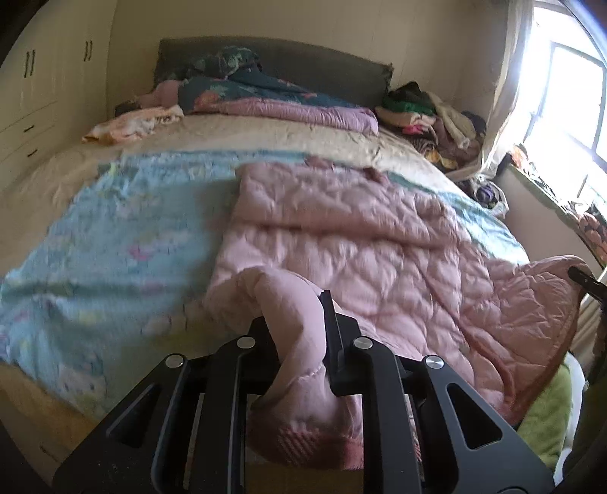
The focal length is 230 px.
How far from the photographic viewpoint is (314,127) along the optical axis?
1.149 metres

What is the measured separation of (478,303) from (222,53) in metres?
1.721

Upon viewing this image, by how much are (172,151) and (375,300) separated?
2.256 ft

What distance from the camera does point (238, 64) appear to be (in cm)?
110.1

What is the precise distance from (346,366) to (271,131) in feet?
3.310

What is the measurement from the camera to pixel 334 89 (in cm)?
169.8

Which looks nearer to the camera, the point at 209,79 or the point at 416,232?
the point at 416,232

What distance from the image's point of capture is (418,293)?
285mm

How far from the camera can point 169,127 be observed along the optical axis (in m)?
0.829

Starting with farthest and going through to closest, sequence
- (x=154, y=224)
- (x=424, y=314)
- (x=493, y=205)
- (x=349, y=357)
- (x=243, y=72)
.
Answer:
1. (x=493, y=205)
2. (x=243, y=72)
3. (x=154, y=224)
4. (x=424, y=314)
5. (x=349, y=357)

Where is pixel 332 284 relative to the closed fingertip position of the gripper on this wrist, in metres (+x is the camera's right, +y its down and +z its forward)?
(0.036, 0.015, 0.144)

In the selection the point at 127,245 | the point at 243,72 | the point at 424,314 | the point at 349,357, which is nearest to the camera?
the point at 349,357

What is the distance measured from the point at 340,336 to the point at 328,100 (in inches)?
59.38

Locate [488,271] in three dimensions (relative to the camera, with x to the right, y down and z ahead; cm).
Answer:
(37.4, 5.8, 36.0)

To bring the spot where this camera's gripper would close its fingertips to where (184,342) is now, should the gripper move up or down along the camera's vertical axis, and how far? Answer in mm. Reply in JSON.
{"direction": "down", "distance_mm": 69}

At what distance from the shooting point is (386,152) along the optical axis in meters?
1.029

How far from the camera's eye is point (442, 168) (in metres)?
1.620

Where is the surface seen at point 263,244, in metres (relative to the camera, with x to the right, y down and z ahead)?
(-0.052, 0.003, 0.307)

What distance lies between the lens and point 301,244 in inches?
12.89

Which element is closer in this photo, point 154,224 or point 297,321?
point 297,321

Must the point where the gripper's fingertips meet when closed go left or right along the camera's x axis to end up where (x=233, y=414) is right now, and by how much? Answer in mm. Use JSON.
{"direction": "left", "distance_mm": 17}

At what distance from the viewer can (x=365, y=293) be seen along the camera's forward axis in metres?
0.272

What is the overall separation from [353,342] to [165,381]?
0.063 meters

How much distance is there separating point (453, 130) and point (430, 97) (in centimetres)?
45.0

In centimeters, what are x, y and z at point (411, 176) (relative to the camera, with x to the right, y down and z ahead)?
(43.3, -26.2, 83.2)

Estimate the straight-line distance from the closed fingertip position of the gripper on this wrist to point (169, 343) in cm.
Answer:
16.8

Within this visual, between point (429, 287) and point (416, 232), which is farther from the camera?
point (416, 232)
